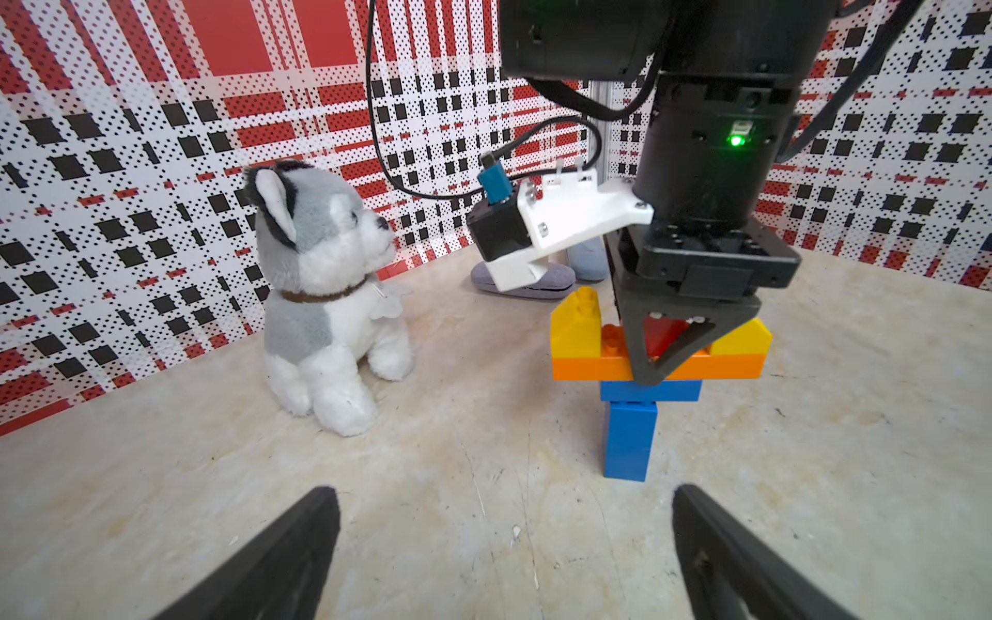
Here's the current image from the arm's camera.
To land on the blue block at 628,427, should the plush husky move up or down on screen?
Down.

Seen from the wrist camera, is moving the plush husky toward the blue block at 628,427 a move to the right or to the left?
Right.

